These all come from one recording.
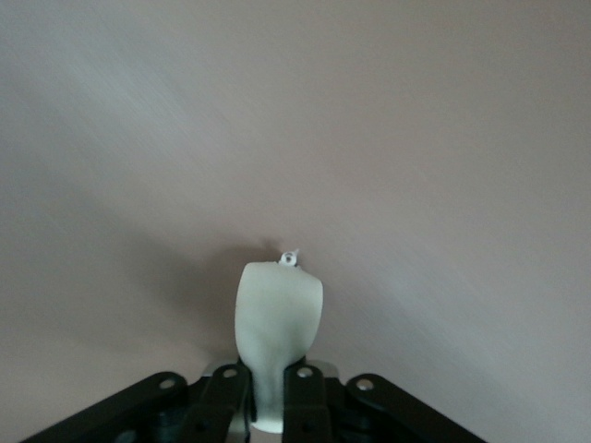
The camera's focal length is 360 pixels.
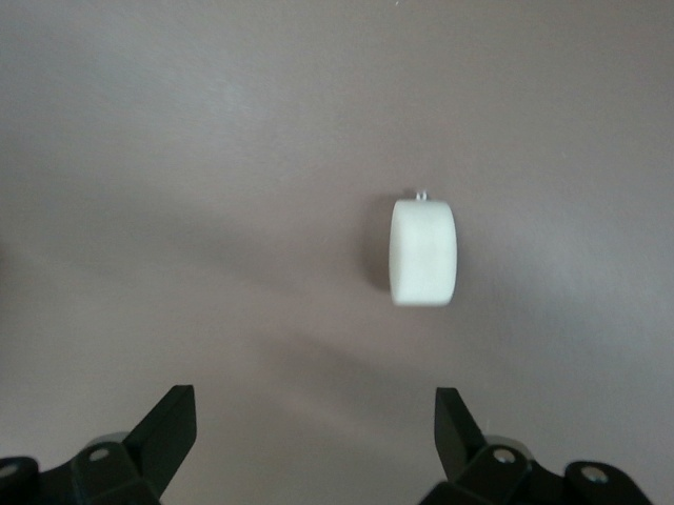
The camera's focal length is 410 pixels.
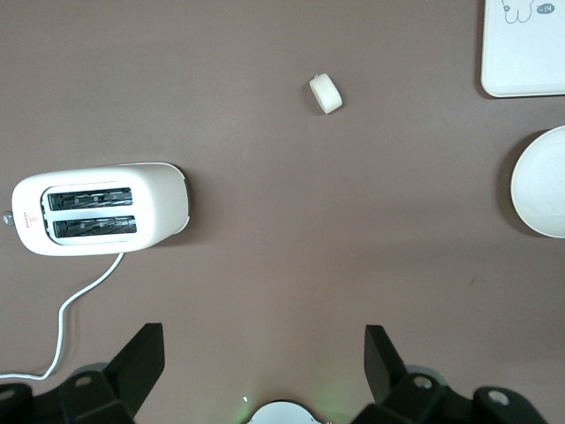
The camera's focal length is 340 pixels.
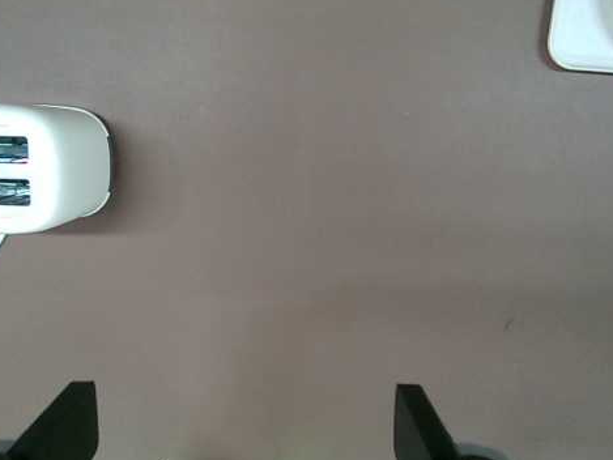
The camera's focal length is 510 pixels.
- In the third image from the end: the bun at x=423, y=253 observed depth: 9.2 in.
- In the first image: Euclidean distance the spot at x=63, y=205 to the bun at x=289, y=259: 3.6 in.
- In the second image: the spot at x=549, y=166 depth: 10.1 in.
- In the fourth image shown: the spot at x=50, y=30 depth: 23.4 in.
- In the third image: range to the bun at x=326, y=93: 22.7 in.
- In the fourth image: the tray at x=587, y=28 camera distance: 24.8 in.
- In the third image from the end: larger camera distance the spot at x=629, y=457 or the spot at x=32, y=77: The spot at x=629, y=457.
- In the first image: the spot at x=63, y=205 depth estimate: 5.5 in.
